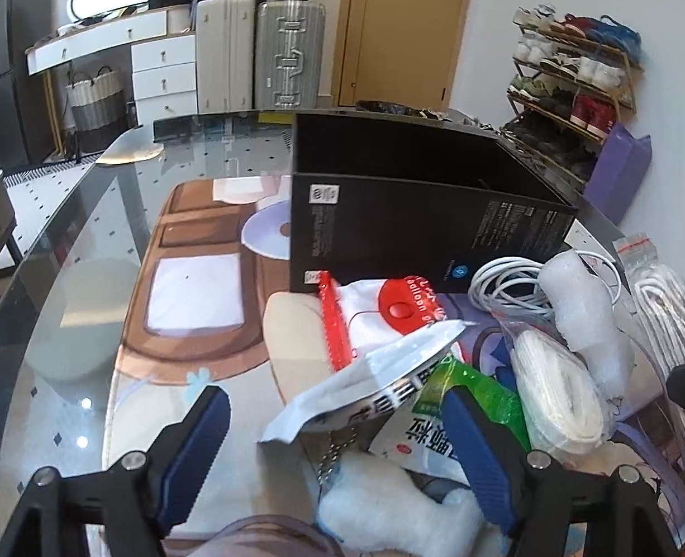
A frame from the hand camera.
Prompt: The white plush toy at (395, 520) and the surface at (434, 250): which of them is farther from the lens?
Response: The surface at (434, 250) is farther.

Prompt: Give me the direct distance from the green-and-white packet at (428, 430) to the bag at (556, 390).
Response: The distance is about 6.0 centimeters.

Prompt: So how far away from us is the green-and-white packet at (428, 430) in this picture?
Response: Looks like 12.2 centimeters.

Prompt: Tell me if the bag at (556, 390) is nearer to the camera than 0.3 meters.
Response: Yep.

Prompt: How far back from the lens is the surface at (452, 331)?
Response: About 11.2 centimeters.

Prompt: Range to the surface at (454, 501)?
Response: About 10.0 centimeters from the camera.

